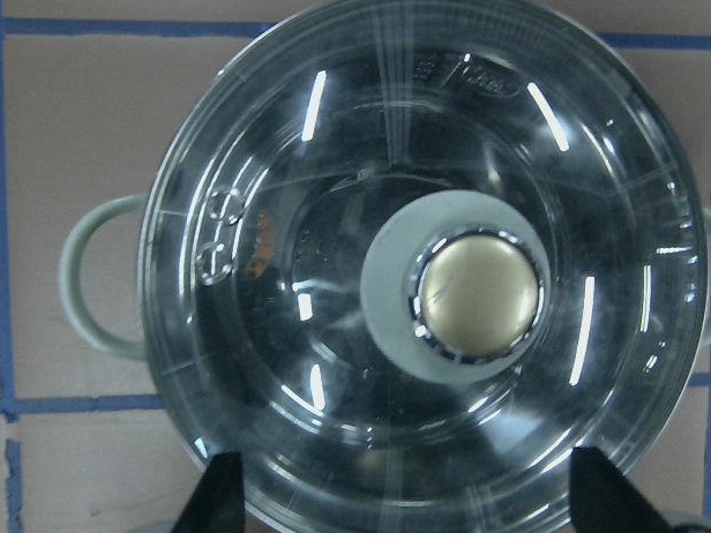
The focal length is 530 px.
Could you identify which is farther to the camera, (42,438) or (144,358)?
(42,438)

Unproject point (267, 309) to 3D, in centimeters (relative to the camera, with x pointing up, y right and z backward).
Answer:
(-2.3, -4.8, -29.0)

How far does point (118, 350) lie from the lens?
0.750 feet

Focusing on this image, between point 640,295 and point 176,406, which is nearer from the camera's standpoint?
point 176,406

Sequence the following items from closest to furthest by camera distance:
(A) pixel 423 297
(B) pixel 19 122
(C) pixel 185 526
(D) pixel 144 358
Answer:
1. (C) pixel 185 526
2. (A) pixel 423 297
3. (D) pixel 144 358
4. (B) pixel 19 122

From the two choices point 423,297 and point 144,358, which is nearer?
point 423,297

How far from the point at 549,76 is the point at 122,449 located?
1.106 feet

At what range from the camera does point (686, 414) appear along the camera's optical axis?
385mm

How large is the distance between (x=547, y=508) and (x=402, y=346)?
0.380 feet

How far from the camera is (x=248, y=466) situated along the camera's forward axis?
0.748ft

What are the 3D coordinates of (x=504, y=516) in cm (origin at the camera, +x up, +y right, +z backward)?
(-11.2, 6.7, -23.8)

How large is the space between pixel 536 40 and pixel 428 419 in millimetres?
182

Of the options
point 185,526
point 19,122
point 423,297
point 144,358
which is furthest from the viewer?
point 19,122

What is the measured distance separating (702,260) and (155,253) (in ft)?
0.760

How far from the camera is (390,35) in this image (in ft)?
0.770

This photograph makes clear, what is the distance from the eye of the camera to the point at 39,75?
33.5 cm

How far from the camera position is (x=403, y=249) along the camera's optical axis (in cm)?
18.1

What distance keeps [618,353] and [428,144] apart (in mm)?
145

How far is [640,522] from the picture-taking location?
4.29 inches

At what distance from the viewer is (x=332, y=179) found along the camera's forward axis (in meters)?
0.303

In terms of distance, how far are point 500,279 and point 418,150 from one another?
151 mm

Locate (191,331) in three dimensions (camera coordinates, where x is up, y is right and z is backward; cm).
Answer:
(-2.8, -7.0, -22.7)

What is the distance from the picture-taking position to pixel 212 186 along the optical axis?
0.758 feet
